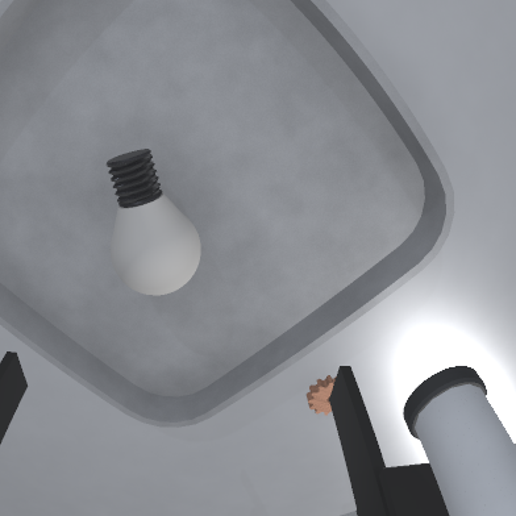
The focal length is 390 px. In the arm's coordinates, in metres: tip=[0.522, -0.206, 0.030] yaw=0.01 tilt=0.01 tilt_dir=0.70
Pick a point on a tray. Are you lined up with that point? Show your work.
Tray: pixel (231, 150)
Spot straight below the gripper: (189, 243)
Gap right in the image ≈ 0.022 m
Gap up in the image ≈ 0.044 m
Image right, in the arm's axes = (cos(yaw), sin(yaw)) = (cos(0.01), sin(0.01)) = (1.000, 0.010)
Image up, in the arm's axes = (-sin(yaw), cos(yaw)) = (-0.010, 1.000)
Move = gap right × image right + gap up × image up = 0.022 × (1.000, 0.010) + 0.044 × (-0.010, 1.000) = (0.022, 0.044) m
Target = tip + move = (0.522, -0.206) + (0.022, 0.044) = (0.544, -0.162) m
Length of the move = √(0.022² + 0.044²) = 0.049 m
Lined up (within 0.02 m)? 0.049 ≥ 0.02, so no
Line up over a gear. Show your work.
Gear: pixel (321, 395)
Spot straight below the gripper: (189, 243)
Gap right in the image ≈ 0.112 m
Gap up in the image ≈ -0.148 m
Image right, in the arm's axes = (cos(yaw), sin(yaw)) = (cos(0.01), sin(0.01)) = (1.000, 0.010)
Image up, in the arm's axes = (-sin(yaw), cos(yaw)) = (-0.010, 1.000)
Move = gap right × image right + gap up × image up = 0.112 × (1.000, 0.010) + (-0.148) × (-0.010, 1.000) = (0.113, -0.147) m
Target = tip + move = (0.522, -0.206) + (0.113, -0.147) = (0.635, -0.353) m
Length of the move = √(0.113² + (-0.147)²) = 0.185 m
Lined up before moving (within 0.02 m)? 0.185 ≥ 0.02, so no
